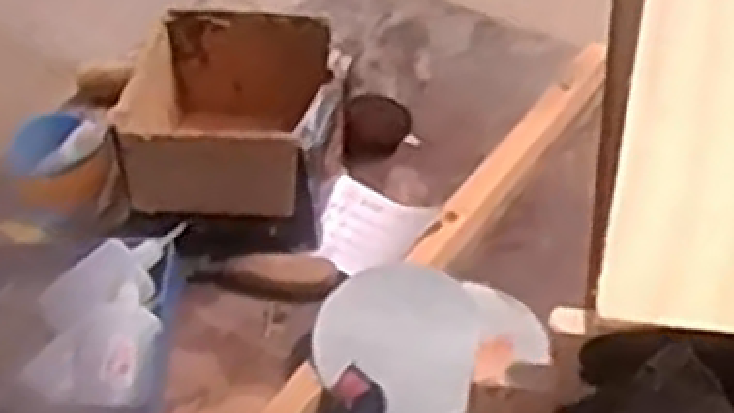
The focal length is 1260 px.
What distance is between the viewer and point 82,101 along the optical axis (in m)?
1.01

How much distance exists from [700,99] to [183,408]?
1.941 feet

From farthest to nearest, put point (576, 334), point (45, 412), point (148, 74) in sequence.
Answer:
1. point (148, 74)
2. point (45, 412)
3. point (576, 334)

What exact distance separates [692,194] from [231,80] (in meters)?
0.75

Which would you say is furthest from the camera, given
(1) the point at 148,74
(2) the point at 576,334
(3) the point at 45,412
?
(1) the point at 148,74

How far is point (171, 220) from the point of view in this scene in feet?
2.85

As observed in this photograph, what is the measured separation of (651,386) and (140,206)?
68.8cm

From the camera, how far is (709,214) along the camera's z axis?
0.22m

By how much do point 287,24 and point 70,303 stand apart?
25.9 cm

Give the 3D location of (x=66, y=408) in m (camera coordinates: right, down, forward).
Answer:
(-0.189, 0.127, 0.792)

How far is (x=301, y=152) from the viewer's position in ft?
2.73

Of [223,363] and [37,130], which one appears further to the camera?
[37,130]

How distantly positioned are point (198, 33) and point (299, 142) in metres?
0.16

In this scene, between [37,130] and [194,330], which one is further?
[37,130]

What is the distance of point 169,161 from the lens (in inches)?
33.12

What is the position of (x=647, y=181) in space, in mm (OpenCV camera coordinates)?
(53, -5, 236)

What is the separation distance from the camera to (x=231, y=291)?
0.86 meters

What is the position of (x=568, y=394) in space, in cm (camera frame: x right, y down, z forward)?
(3.2, 3.0, 20.1)

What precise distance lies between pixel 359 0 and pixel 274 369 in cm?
38.3

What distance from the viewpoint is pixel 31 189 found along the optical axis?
933 mm

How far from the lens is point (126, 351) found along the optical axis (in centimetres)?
80.1

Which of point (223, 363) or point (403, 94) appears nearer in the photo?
point (223, 363)

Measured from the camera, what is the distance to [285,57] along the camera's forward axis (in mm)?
937
